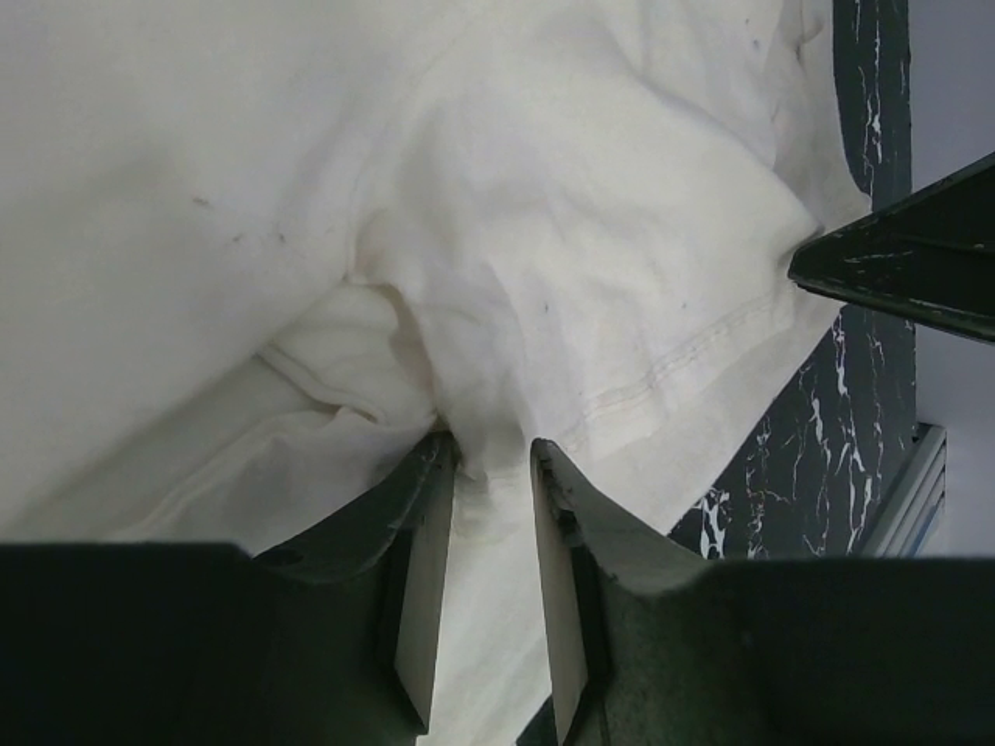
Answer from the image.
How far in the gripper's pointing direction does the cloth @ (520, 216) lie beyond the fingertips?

4.4 centimetres

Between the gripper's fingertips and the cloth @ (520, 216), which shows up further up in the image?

the cloth @ (520, 216)

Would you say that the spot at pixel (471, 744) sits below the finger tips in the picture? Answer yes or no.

yes

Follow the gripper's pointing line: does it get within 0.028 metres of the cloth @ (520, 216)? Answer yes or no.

no

